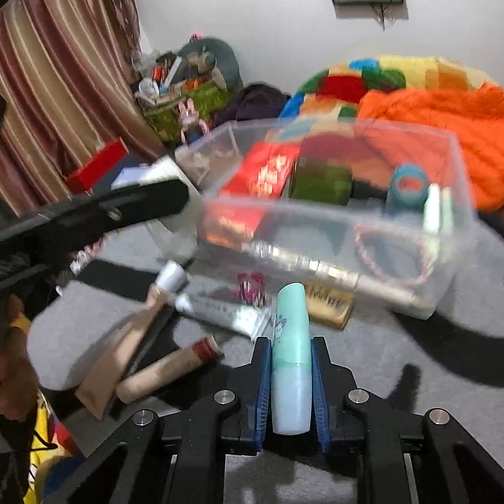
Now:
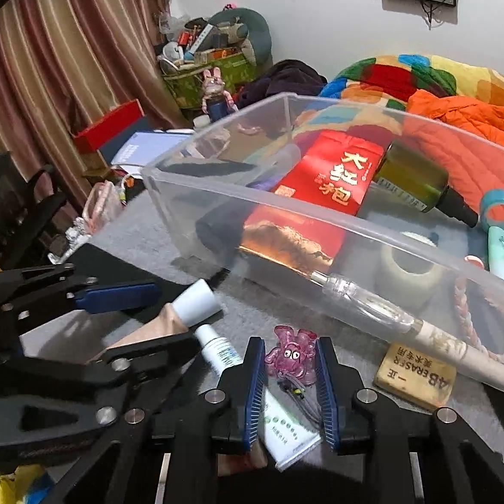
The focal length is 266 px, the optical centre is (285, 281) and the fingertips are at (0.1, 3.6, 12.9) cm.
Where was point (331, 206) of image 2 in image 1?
[257, 196]
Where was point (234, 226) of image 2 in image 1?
[193, 224]
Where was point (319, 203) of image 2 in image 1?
[247, 196]
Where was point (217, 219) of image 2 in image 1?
[182, 221]
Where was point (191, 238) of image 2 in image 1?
[168, 240]
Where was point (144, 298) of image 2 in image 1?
[137, 286]
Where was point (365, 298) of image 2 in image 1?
[275, 254]
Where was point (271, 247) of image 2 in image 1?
[216, 233]
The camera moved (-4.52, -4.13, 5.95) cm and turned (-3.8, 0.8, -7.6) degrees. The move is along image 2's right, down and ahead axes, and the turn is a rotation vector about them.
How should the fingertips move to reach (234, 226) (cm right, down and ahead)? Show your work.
Match in image 1: (193, 224)
Lens distortion: too large to triangulate
Estimated depth ≈ 12.4 cm
Right of the camera = (x − centre x) × depth / focal length = (234 − 285) × 12.4 / 266 = -2.4 cm
Down from the camera = (y − centre y) × depth / focal length = (226 − 281) × 12.4 / 266 = -2.6 cm
Offset = (right, down, depth) − fingertips = (-2.4, -2.6, 12.4) − (0.1, 3.6, 12.9) = (-2.5, -6.2, -0.5) cm
Would the fingertips close on that exact spot? no
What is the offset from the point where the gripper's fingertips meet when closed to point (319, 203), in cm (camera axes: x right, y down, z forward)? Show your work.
Match in image 1: (247, 196)
Lens distortion: small
Corrected for the turn = (247, 196) rotated by (3.8, -0.8, 7.6) degrees = (255, 171)
Parallax in x = 255 − 319 = -64 px
Pixels from centre = 255 − 285 = -30 px
Depth = (focal length × move right − pixels from centre × move ahead) / parallax = (266 × (-4.52) − (-30) × 5.95) / (-64) = (-1202.32 − (-178.5)) / (-64) = -1023.82 / (-64) = 16.0 cm
Right of the camera ≈ 2.1 cm
Down from the camera ≈ -4.8 cm
Offset = (right, down, depth) − fingertips = (2.1, -4.8, 16.0) − (0.1, 3.6, 12.9) = (2.0, -8.4, 3.1) cm
Would the fingertips close on that exact spot? no
